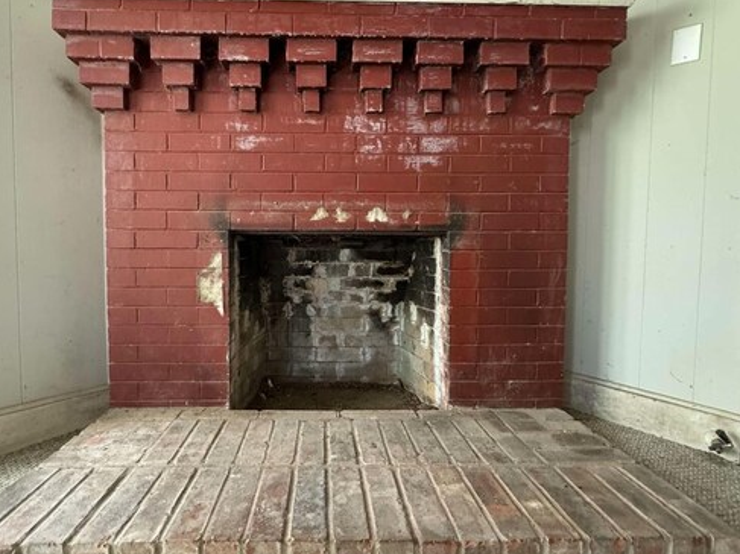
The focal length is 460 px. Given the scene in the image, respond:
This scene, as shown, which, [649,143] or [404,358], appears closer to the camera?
[649,143]

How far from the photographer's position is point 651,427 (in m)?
2.32

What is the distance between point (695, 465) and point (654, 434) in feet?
0.84

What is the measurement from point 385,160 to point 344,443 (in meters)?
1.22

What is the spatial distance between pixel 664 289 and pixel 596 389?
0.60 m

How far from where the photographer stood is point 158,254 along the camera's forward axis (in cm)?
201

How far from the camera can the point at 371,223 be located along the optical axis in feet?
6.90

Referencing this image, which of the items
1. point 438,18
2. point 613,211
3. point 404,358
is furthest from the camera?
point 404,358

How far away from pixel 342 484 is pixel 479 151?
1530 millimetres

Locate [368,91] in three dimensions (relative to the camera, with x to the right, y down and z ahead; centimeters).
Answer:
(-1, -83, 203)

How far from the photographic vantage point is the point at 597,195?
2.41 meters

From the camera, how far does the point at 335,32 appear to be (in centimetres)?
187

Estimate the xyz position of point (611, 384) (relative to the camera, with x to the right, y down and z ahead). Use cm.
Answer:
(119, 53, 243)

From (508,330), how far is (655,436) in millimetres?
832

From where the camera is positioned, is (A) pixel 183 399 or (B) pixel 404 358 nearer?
(A) pixel 183 399

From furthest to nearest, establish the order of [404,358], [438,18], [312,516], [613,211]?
[404,358] → [613,211] → [438,18] → [312,516]

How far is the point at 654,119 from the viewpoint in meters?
2.24

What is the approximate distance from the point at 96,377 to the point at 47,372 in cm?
22

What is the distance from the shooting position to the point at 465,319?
7.26 feet

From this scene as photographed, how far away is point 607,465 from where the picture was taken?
5.62ft

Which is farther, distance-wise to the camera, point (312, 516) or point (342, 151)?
point (342, 151)

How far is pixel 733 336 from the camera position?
211cm

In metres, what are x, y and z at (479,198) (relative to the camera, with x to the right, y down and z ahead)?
(0.50, -0.37, 2.17)
